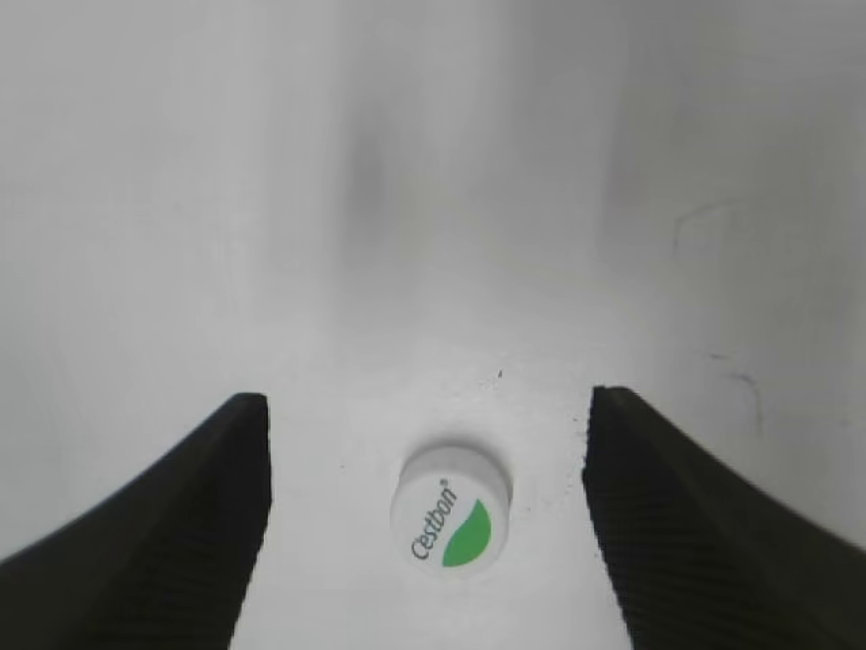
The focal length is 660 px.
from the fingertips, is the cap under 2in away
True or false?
false
